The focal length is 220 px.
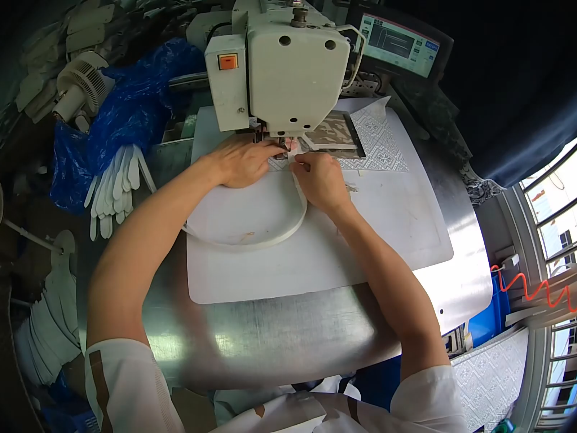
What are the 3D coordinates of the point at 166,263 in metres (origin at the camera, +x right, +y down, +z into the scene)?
(-0.212, 0.079, 0.338)

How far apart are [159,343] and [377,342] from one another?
0.36m

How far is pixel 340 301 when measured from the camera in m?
0.33

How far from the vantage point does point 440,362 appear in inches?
7.73

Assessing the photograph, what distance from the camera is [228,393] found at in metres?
0.39

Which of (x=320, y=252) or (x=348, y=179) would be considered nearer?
(x=320, y=252)

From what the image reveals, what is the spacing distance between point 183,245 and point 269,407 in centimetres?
29.3

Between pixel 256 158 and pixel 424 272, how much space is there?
0.40m

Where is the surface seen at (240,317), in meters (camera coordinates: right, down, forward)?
(-0.072, 0.150, 0.304)

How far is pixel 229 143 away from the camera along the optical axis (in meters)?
0.36

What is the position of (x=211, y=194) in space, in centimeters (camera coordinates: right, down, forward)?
(-13.1, -3.8, 36.4)

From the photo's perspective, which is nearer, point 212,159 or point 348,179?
point 212,159

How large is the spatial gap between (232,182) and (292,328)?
0.827ft

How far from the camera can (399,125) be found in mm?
497

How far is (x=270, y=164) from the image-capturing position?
0.40 m

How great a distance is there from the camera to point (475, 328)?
39.0 centimetres

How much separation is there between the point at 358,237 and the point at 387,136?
313mm

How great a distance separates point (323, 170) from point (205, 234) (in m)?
0.21

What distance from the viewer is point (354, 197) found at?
400 millimetres

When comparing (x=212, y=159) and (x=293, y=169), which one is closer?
(x=212, y=159)

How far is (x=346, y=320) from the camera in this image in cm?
31.6
